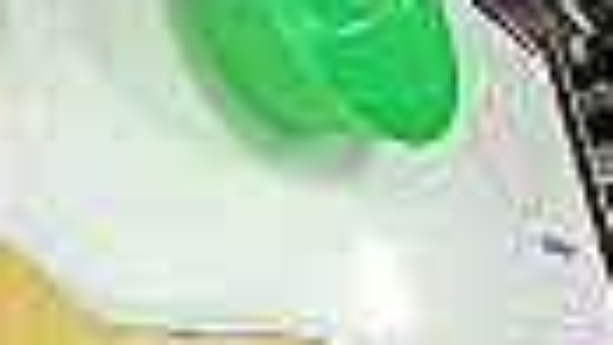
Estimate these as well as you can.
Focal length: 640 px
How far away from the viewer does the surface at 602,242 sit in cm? 80.2 centimetres.
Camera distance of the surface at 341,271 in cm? 40.3 centimetres.
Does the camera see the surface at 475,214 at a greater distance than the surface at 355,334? Yes.
